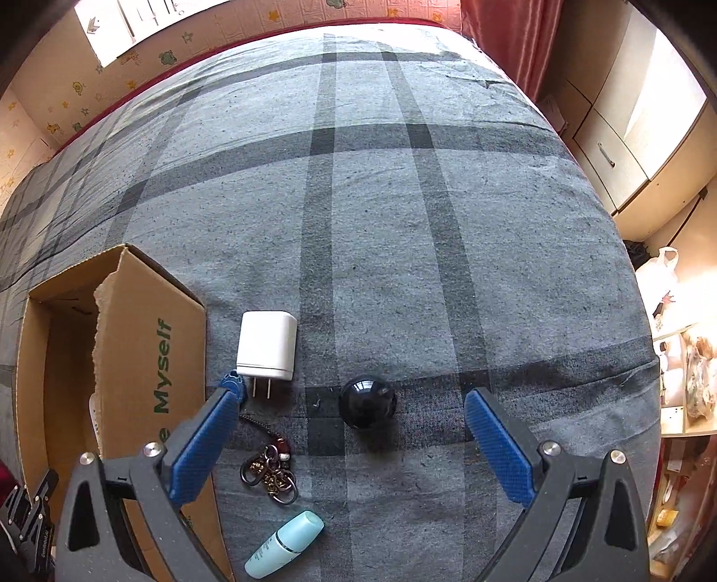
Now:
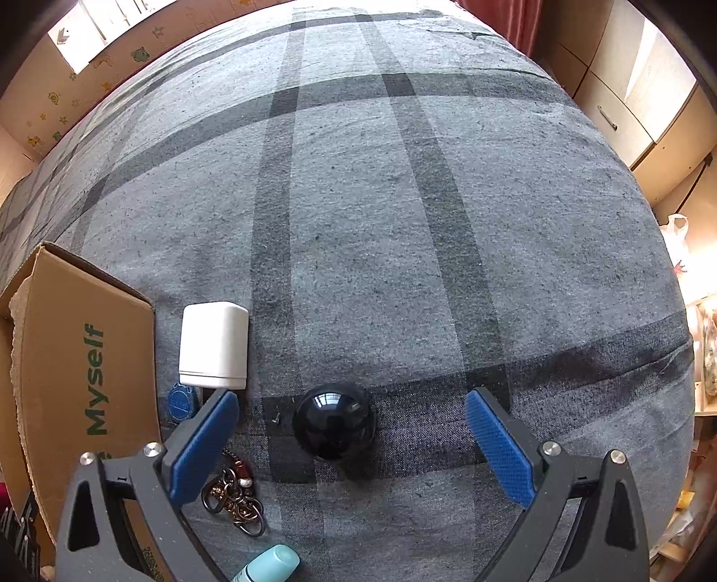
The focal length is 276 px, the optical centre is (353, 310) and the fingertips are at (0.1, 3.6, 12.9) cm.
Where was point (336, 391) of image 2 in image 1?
[370, 379]
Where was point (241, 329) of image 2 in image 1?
[292, 333]
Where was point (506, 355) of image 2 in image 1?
[489, 363]
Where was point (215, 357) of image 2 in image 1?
[274, 354]
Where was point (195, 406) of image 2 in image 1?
[245, 394]
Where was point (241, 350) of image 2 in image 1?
[291, 349]
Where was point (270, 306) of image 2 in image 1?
[315, 317]
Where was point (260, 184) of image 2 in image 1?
[305, 217]
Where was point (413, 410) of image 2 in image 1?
[420, 399]
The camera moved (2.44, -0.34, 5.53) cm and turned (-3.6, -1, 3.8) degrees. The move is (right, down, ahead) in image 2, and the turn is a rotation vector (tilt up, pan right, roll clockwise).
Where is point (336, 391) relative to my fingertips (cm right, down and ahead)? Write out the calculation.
Match in image 1: (370, 379)
Lens distortion: small
With the camera's turn undone = (370, 379) rotated by (3.6, 1, -3.8) degrees = (378, 360)
Parallax in x = 378 - 336 = 42 px
Pixels from centre = 378 - 353 = 25 px
Depth = (focal length * move right - pixels from centre * move ahead) / parallax = (276 * 2.44 - 25 * 5.53) / 42 = (673.44 - 138.25) / 42 = 535.19 / 42 = 12.7 cm
Right of the camera = (x - centre x) * depth / focal length = (336 - 353) * 12.7 / 276 = -0.8 cm
Down from the camera = (y - centre y) * depth / focal length = (391 - 310) * 12.7 / 276 = 3.7 cm
From the fingertips = (right, down, depth) - fingertips = (-0.8, 3.7, 12.7) - (0.1, 3.6, 12.9) = (-0.9, 0.1, -0.2) cm
Between the fingers? yes
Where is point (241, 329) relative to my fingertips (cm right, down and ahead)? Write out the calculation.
Match in image 1: (292, 333)
Lens distortion: too large to triangulate
Depth: about 15.2 cm
Right of the camera: about -6.6 cm
Down from the camera: about 1.1 cm
From the fingertips = (right, down, depth) - fingertips = (-6.6, 1.1, 15.2) - (0.1, 3.6, 12.9) = (-6.7, -2.5, 2.3) cm
Between the fingers? no
